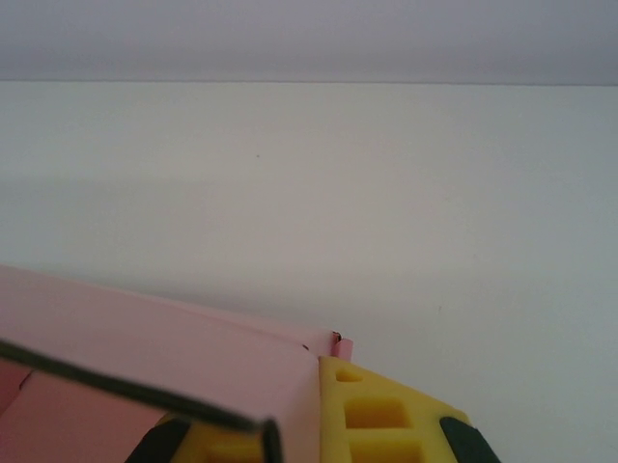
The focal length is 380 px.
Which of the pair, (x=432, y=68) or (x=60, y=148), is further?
(x=432, y=68)

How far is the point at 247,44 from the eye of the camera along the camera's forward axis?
18.92 inches

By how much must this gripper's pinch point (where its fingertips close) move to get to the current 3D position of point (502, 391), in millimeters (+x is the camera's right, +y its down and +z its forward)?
(89, 40, 82)

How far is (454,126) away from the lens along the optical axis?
0.369m

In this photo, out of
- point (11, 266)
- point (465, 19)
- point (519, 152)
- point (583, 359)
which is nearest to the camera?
point (583, 359)

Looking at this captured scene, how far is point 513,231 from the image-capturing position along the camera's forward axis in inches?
10.14

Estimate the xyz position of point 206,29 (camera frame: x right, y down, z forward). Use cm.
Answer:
(-13.1, -25.3, 46.9)

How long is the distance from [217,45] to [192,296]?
0.387m

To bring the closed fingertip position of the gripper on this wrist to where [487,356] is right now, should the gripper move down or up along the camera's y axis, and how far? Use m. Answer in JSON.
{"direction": "down", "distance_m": 0.028}

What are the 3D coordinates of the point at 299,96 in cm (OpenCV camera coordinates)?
(-1.2, -15.0, 42.1)

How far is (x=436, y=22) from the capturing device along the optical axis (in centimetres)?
45.8

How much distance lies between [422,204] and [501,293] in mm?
88

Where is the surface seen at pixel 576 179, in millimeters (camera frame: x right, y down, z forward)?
(216, -42, 303)

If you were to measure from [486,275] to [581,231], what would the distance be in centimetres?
8.9

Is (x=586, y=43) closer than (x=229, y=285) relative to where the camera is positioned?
No

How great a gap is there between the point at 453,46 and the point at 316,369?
1.663 ft

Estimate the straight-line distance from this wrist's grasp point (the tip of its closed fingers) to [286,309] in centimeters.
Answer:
11.8

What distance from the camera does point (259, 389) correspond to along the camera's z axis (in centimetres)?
7.4

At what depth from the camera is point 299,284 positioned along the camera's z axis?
224mm

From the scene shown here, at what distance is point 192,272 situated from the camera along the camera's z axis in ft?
0.755

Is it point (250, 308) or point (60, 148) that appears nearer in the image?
point (250, 308)

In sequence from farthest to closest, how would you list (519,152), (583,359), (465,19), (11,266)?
(465,19) → (519,152) → (11,266) → (583,359)

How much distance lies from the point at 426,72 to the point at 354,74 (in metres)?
0.094

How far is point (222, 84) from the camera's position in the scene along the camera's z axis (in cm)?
45.0

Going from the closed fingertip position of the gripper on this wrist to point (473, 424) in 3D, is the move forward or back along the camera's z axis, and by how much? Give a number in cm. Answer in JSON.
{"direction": "forward", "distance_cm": 7.1}

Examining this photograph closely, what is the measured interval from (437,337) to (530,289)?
70mm

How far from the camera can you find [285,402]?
0.230 feet
